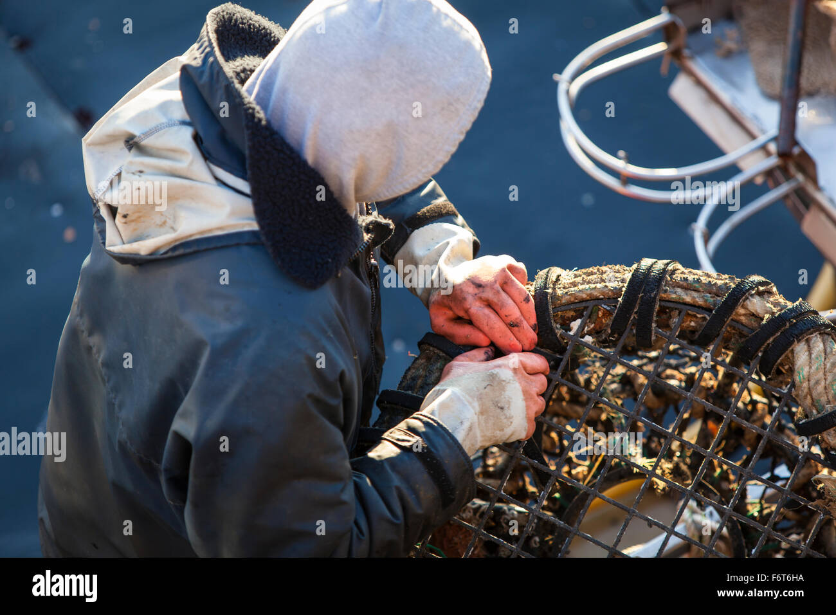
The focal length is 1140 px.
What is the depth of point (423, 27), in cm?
102.6
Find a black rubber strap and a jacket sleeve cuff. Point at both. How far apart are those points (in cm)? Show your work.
Black rubber strap: at (651, 302), depth: about 118.3 cm
Jacket sleeve cuff: at (434, 462), depth: about 110.6 cm
Gap in the image plane: about 27.4 cm
Depth gap = 118.3 - 110.6 = 7.7 cm
Total distance = sqrt(gap in the image plane^2 + depth gap^2) = sqrt(27.4^2 + 7.7^2) = 28.5 cm
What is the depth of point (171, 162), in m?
1.03
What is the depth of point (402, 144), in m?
1.04
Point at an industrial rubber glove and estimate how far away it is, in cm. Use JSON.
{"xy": [489, 397], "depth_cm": 115.2}
